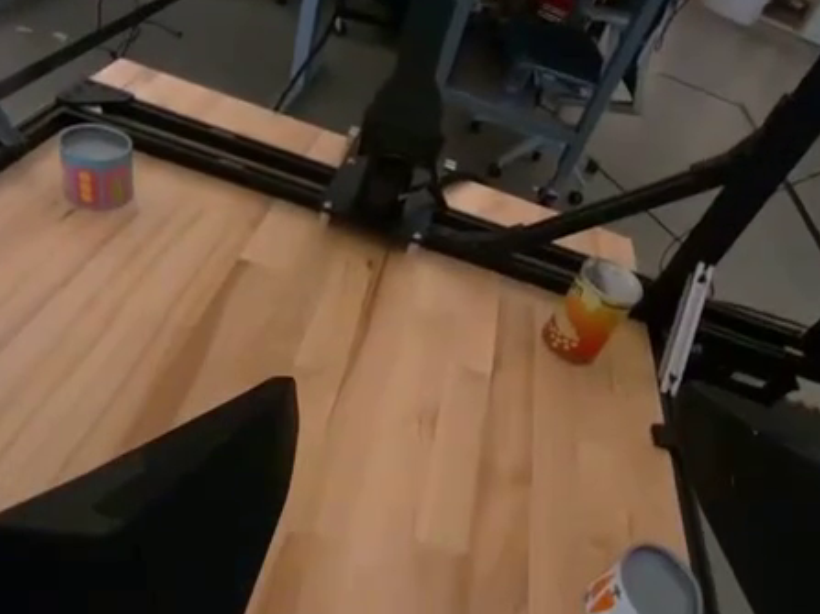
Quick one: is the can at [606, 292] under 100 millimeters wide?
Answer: Yep.
